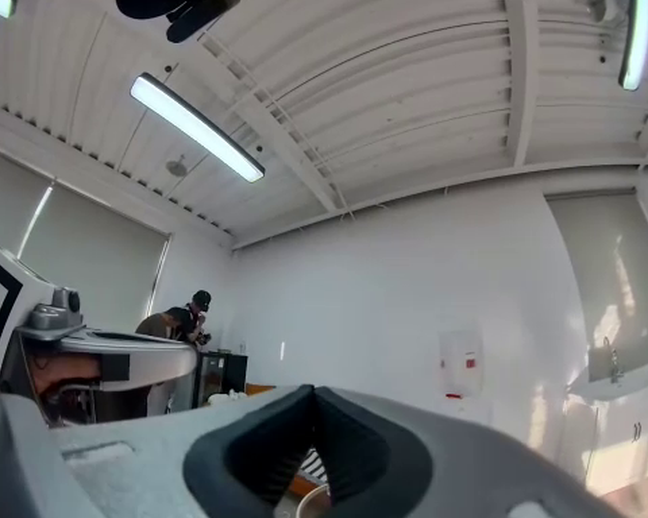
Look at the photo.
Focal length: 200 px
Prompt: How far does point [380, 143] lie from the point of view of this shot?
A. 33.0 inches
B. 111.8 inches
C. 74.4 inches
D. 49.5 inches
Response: C.

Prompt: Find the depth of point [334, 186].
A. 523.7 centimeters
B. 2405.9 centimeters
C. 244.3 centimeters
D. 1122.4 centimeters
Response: C.

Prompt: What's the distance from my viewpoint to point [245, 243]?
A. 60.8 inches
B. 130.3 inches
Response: B.

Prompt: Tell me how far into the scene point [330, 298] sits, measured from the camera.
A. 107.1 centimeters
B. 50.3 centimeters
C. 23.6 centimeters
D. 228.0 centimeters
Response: D.

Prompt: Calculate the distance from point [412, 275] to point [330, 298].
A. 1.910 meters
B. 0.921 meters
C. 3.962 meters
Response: B.

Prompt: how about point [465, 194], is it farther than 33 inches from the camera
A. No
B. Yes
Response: B.

